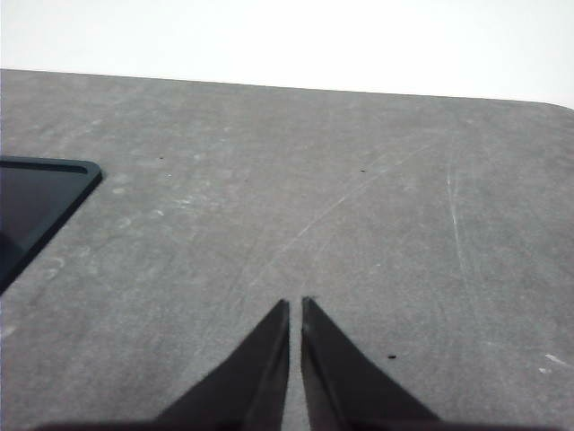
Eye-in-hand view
> Between the spot at pixel (298, 302) and the spot at pixel (225, 366), what's the distance? [millimetres] No need to be exact. Just the number.
204
> Roughly how far is the spot at pixel (243, 21) from the spot at pixel (430, 359) in the actual scene? [millimetres] No need to be exact. Just the number.
581
> How much distance separates the camera from the spot at pixel (298, 302)? [millimetres] No need to be exact. Just the number.
286
> Depth to the spot at pixel (243, 21), please. [millimetres] No need to be exact. Just the number.
645
> Report the depth value at the spot at pixel (271, 247). [millimetres] No need to be exact. Just the number.
335
